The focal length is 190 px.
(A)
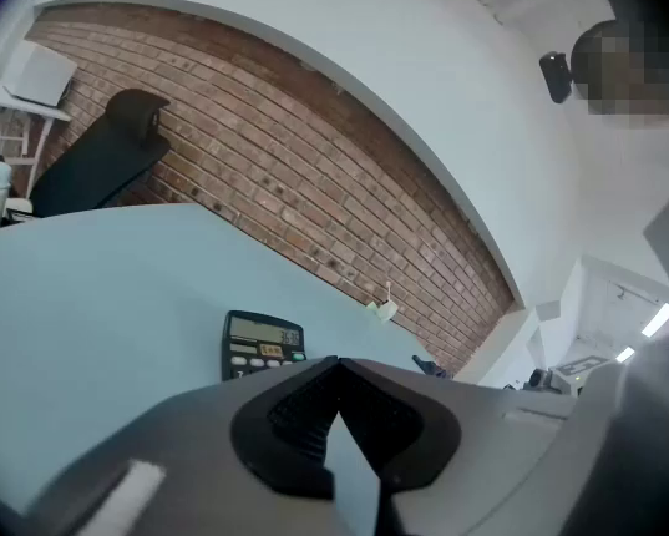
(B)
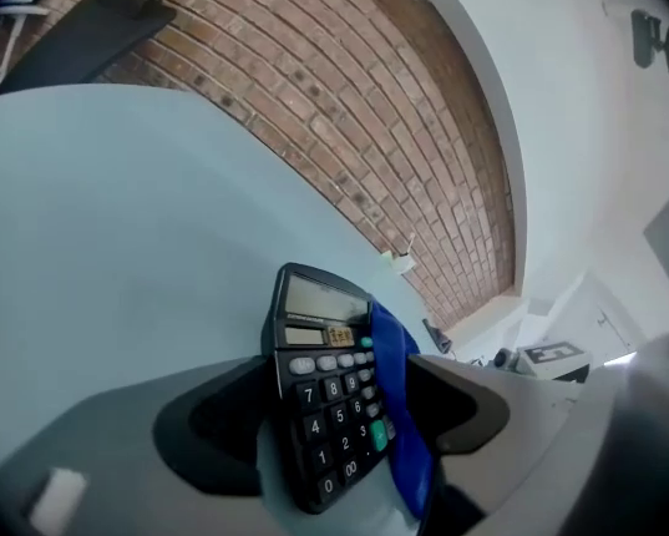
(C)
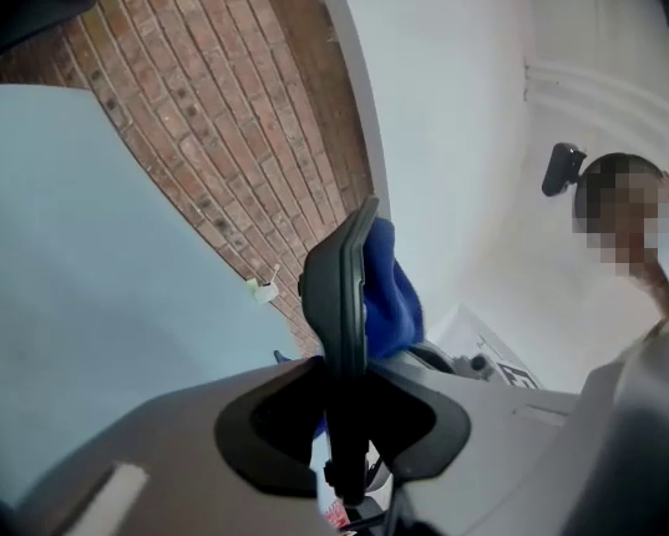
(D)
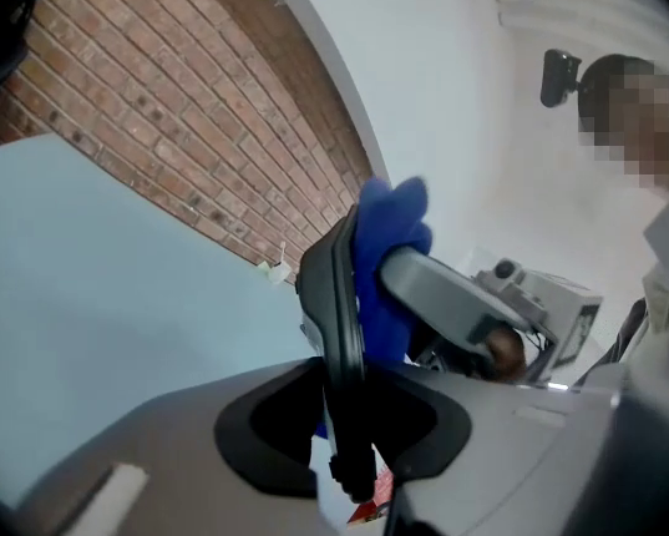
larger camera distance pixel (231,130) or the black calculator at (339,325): Pixel (231,130).
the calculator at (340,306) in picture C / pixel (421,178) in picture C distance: 81 cm.
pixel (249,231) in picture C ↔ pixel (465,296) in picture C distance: 210 cm.
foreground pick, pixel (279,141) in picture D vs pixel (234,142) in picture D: Pixel (234,142) in picture D.
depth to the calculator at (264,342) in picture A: 23 cm.
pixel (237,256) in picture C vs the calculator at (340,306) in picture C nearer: The calculator at (340,306) in picture C.
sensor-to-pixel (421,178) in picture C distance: 70 cm.
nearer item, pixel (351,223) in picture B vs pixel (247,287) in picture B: Pixel (247,287) in picture B.
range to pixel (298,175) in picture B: 55 cm.
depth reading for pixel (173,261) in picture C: 38 cm.
